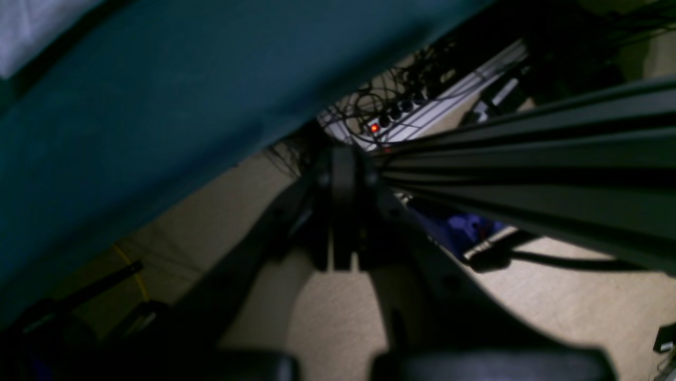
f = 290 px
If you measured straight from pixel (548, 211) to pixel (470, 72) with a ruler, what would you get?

788 millimetres

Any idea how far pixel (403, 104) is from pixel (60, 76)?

762 millimetres

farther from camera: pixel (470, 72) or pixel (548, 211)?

pixel (470, 72)

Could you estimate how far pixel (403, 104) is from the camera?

818 millimetres

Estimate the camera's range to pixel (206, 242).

913 millimetres

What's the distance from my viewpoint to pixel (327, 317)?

977 millimetres

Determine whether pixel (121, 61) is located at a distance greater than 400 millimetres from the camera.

no

